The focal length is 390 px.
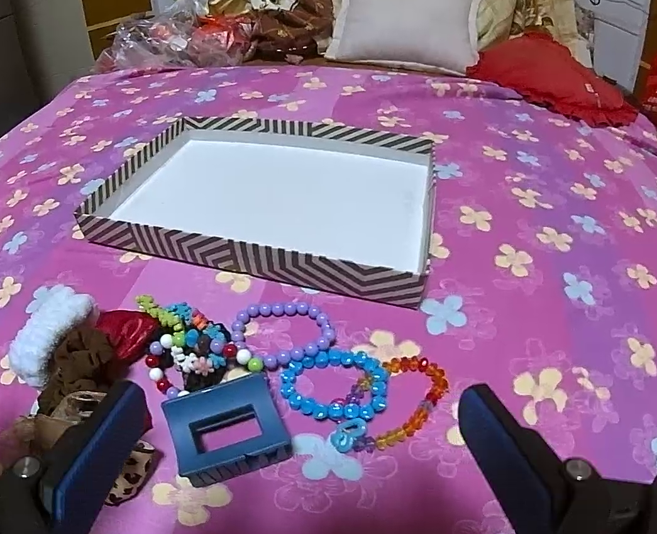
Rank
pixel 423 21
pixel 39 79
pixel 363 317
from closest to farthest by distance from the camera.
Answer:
pixel 363 317, pixel 423 21, pixel 39 79

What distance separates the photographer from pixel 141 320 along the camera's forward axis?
25.4cm

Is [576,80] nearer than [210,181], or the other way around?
[210,181]

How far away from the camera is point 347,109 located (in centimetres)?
55.2

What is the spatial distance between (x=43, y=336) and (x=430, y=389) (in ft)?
0.88

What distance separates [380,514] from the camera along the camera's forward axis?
0.18m

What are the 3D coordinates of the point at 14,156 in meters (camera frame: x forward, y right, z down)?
(0.526, -0.589, -0.216)

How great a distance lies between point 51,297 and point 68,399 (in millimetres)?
140

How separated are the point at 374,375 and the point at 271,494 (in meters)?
0.10

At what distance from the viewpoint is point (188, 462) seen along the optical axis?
0.574ft

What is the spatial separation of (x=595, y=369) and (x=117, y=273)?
0.41m

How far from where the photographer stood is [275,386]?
0.24m

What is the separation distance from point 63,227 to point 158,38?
839 mm

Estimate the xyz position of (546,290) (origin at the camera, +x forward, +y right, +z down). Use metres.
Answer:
(0.301, 0.193, 0.020)

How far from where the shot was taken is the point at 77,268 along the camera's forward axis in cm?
31.4

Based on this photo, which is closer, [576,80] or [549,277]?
[549,277]

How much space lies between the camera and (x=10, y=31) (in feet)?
2.83

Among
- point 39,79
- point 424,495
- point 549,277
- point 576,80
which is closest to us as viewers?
point 424,495

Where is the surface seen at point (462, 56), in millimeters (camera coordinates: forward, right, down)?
(854, 358, -546)

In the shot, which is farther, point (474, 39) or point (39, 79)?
point (39, 79)

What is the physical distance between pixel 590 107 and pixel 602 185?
0.32 meters

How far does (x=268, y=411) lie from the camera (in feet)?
0.67

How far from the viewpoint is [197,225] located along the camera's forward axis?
14.00 inches
